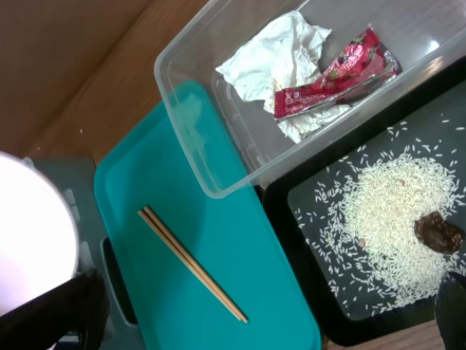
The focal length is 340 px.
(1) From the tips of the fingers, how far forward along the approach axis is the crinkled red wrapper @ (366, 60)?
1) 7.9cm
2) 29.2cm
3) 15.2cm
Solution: 2
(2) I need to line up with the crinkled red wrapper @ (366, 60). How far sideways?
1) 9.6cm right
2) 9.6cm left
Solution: 1
